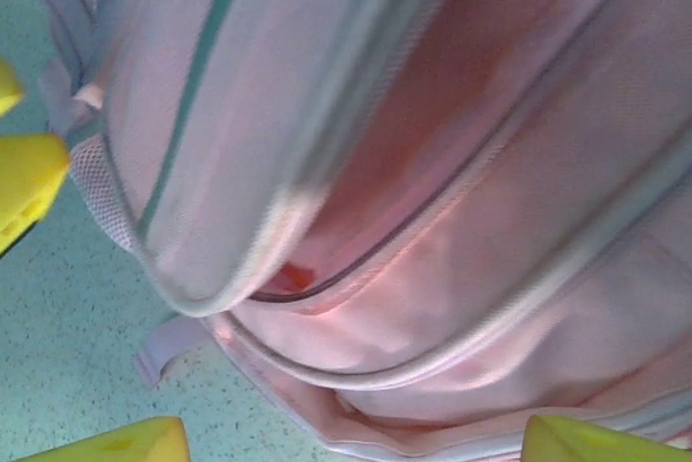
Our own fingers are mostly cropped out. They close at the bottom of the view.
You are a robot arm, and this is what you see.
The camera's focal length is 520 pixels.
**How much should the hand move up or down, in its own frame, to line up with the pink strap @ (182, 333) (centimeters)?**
Move the gripper 12.0 cm down.

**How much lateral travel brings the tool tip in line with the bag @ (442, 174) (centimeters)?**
Roughly 2.4 cm right for the bag @ (442, 174).

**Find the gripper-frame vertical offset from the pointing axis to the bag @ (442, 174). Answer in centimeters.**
You'd move 3.1 cm up.

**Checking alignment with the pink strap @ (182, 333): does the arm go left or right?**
Left, I think.

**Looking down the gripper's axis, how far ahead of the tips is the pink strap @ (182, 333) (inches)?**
8.0 in ahead.

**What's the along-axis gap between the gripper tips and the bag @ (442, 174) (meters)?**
Roughly 0.063 m.

